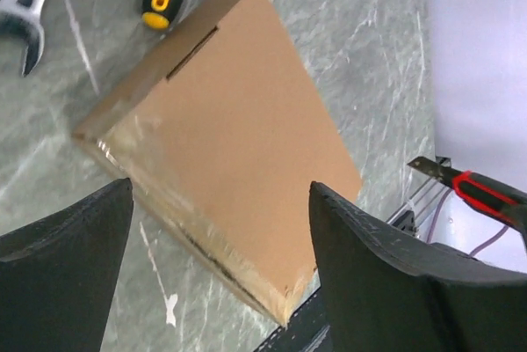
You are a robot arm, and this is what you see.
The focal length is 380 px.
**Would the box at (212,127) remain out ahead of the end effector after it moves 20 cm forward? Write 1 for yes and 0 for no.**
0

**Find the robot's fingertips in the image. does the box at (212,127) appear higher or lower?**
higher

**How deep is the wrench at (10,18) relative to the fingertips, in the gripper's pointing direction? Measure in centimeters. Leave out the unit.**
13.1

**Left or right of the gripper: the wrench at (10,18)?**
left

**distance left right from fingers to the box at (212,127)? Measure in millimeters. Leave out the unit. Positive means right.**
-12

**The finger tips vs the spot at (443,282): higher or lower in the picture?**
higher

